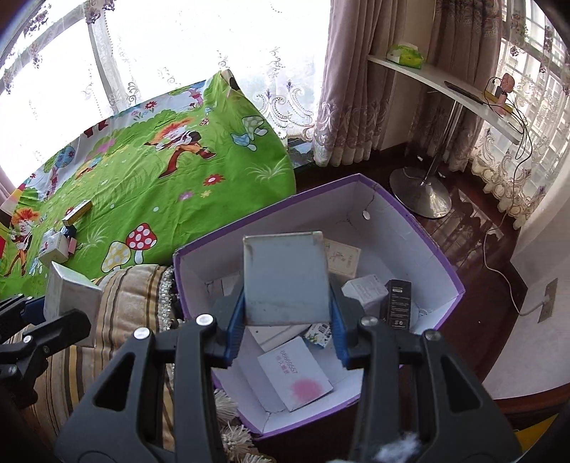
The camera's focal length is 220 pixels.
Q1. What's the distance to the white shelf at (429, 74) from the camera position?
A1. about 60.1 cm

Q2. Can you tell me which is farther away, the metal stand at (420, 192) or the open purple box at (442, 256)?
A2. the metal stand

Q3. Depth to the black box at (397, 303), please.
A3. about 27.7 cm

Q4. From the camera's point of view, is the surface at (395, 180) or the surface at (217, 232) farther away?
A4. the surface at (395, 180)

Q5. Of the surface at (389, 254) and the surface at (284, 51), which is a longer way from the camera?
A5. the surface at (284, 51)

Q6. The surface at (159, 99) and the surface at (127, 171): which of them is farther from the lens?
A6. the surface at (159, 99)

